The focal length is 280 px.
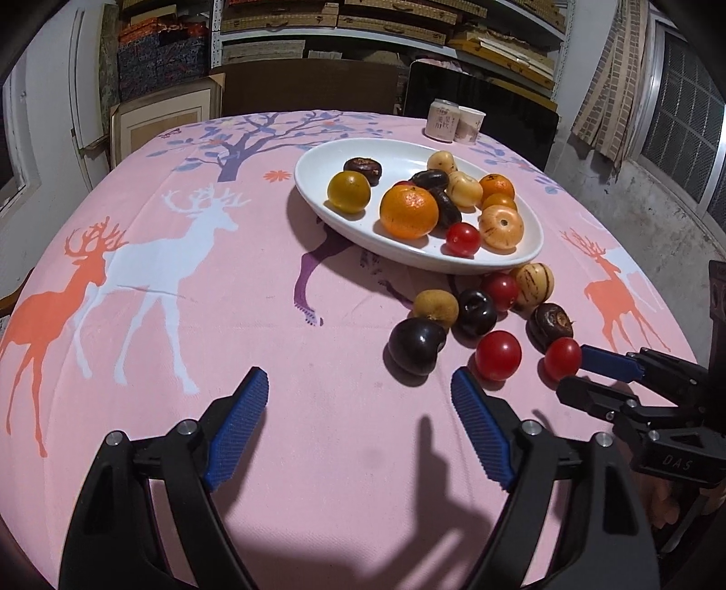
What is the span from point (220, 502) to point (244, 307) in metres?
0.119

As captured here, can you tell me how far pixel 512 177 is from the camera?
0.425 m

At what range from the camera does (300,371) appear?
5.81 inches

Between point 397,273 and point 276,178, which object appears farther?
point 276,178

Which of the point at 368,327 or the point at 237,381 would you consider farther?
the point at 368,327

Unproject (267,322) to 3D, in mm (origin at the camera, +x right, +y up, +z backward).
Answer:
(-56, -15, -166)

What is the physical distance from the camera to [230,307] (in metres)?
0.169

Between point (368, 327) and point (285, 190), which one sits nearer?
point (368, 327)

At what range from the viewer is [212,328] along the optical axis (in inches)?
6.10

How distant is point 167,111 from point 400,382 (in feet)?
4.897

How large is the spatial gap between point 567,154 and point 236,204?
187.1 centimetres

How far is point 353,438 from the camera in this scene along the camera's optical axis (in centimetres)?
12.7

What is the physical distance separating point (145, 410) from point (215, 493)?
0.060 m

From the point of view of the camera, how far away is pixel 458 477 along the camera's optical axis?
116mm

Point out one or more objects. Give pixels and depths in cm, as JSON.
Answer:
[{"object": "pink deer-print cloth", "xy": [181, 318], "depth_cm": 15.5}, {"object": "white oval dish", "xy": [317, 159], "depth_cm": 27.1}, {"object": "drink can", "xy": [444, 119], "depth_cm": 46.7}, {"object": "paper cup", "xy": [470, 124], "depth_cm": 48.6}]

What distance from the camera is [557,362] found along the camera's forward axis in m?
0.148

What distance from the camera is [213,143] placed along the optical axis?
1.213ft

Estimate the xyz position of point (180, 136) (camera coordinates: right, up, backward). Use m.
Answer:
(-0.361, 0.330, -0.408)
